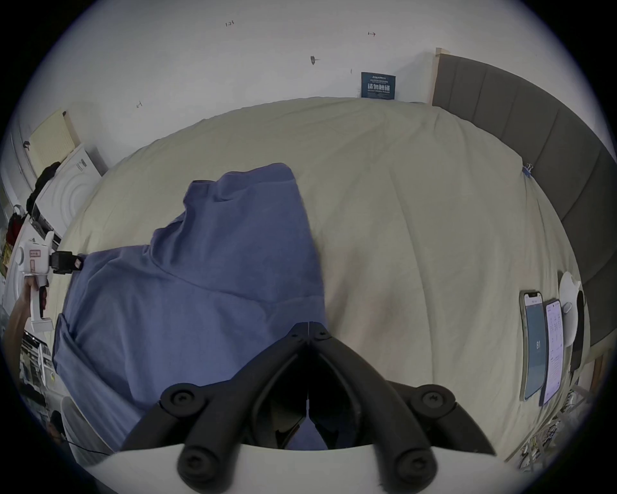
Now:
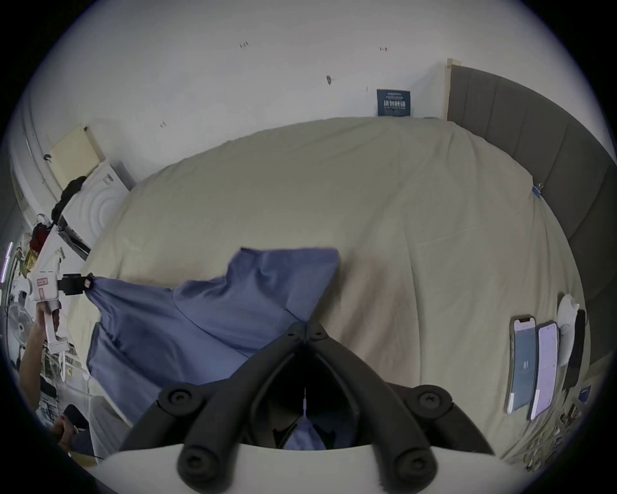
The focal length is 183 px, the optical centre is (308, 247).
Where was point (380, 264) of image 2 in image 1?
[370, 223]
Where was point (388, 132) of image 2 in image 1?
[371, 108]
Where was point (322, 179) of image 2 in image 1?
[299, 142]
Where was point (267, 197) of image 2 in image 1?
[236, 161]
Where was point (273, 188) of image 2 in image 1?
[244, 153]
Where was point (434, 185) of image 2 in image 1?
[423, 152]
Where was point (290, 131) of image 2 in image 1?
[269, 106]
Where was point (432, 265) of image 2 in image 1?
[431, 226]
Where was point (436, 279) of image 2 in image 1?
[438, 242]
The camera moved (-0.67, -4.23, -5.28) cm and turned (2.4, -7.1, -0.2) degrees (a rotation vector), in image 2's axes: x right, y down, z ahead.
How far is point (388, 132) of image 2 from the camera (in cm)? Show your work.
Match in image 1: (371, 108)
Lens distortion: too large to triangulate
Estimated depth: about 48.6 cm
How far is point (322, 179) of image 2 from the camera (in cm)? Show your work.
Match in image 1: (299, 142)
Lens distortion: too large to triangulate
Estimated depth: about 37.8 cm
